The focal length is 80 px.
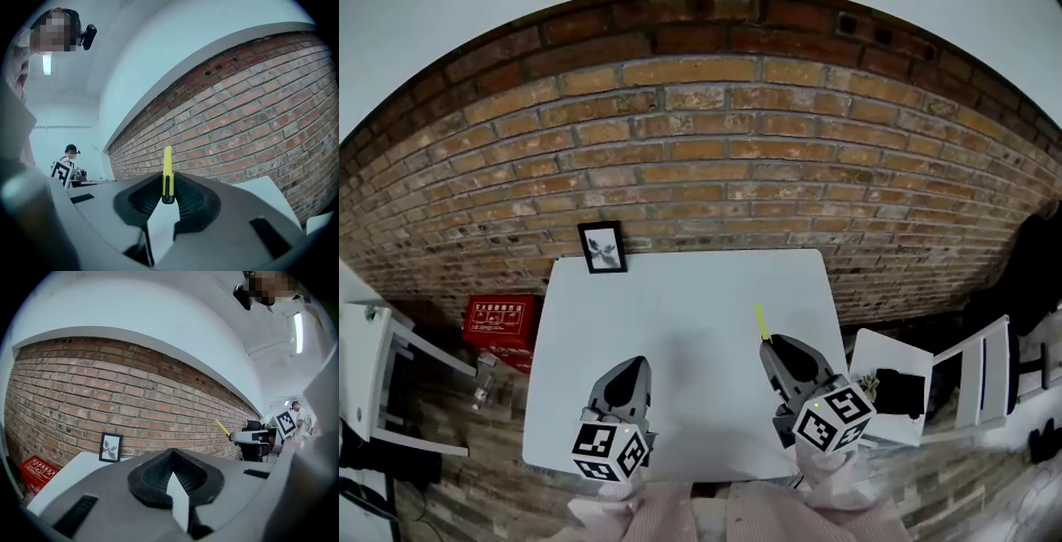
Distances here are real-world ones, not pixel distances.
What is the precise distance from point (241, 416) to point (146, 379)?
1.411 metres

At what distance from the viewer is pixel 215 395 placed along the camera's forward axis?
2.371ft

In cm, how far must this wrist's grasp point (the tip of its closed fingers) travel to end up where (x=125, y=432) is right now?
39.6

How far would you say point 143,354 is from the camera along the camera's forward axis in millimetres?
457

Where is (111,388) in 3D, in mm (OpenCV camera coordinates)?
(-324, -106, 381)

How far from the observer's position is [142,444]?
43.2 centimetres

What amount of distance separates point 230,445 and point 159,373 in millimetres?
1167

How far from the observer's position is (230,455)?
0.848 m

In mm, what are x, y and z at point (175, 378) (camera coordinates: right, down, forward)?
(34, -206, 545)

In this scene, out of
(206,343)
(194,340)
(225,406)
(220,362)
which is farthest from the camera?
(225,406)

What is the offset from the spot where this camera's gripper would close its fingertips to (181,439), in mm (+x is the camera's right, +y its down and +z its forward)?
(71, 177, 431)

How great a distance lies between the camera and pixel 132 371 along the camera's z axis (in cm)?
42.9

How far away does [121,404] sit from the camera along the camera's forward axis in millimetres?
400

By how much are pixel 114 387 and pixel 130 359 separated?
20.5 centimetres

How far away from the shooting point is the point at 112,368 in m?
0.382

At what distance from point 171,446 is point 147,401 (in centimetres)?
33.8

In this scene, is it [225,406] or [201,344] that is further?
[225,406]

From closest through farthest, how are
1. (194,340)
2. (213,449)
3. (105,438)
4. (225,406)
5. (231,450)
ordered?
(105,438), (194,340), (213,449), (225,406), (231,450)

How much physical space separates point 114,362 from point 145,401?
0.310 metres

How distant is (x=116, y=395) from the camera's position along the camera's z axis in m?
0.391

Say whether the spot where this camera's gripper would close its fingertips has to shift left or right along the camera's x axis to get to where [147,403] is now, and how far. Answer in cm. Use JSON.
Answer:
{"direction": "left", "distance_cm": 14.5}

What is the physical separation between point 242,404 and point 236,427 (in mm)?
412

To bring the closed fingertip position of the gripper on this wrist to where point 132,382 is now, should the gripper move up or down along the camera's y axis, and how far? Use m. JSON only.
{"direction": "up", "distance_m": 0.195}

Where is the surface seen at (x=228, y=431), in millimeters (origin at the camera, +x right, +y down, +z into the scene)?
(686, 285, 807)

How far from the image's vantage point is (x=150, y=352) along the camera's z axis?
47.5 centimetres

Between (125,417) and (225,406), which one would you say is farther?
(225,406)

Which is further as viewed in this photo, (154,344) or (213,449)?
(213,449)
